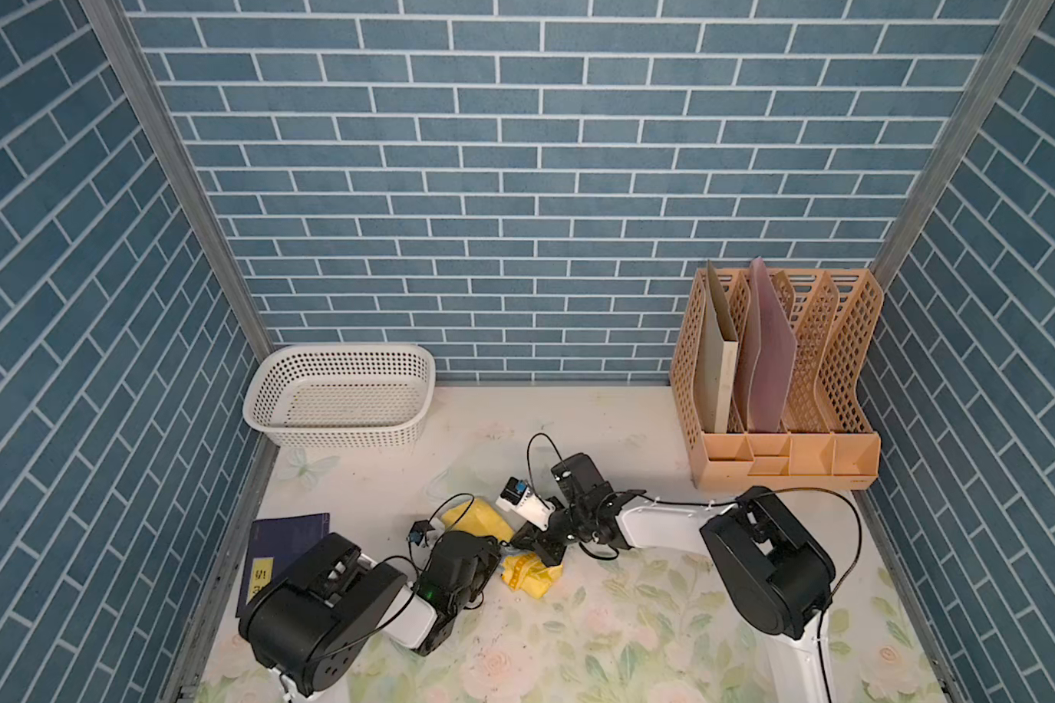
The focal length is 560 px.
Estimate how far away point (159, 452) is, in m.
0.85
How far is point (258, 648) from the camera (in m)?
0.50
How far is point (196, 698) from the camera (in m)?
0.83
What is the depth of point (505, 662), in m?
0.86
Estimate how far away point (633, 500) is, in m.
0.76
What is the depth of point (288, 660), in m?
0.48
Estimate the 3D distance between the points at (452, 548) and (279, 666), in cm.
29.5
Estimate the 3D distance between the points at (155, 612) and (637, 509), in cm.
73.5
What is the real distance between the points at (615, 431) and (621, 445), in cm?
5.6
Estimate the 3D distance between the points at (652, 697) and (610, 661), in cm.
7.7
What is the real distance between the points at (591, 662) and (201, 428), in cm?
75.5
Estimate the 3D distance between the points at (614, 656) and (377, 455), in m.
0.58
